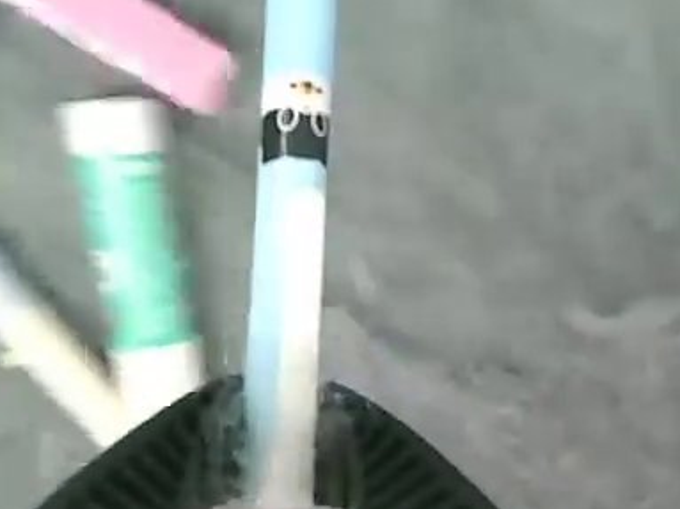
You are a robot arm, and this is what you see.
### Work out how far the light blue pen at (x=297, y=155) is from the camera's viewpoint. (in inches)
5.2

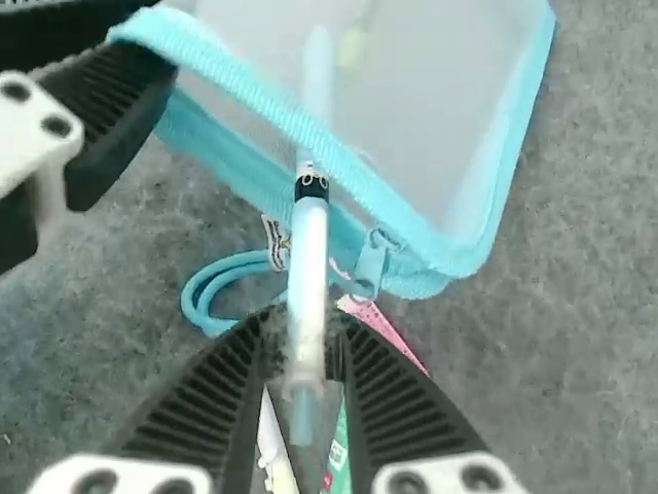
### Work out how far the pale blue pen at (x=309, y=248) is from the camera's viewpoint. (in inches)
5.2

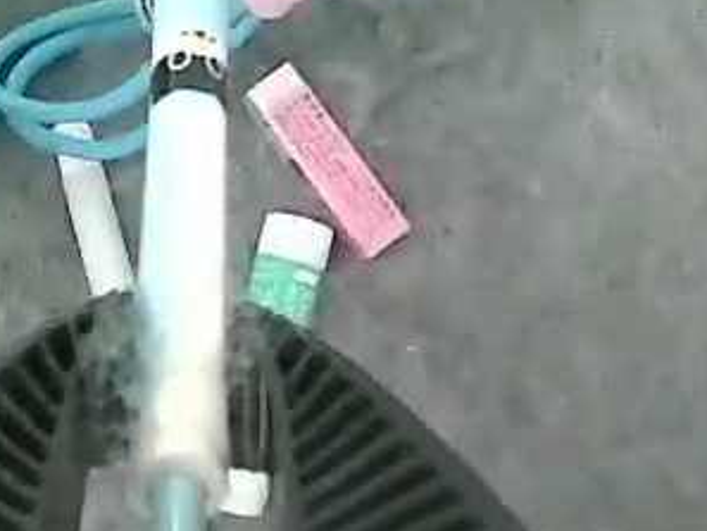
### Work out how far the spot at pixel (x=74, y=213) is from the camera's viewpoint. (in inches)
11.7

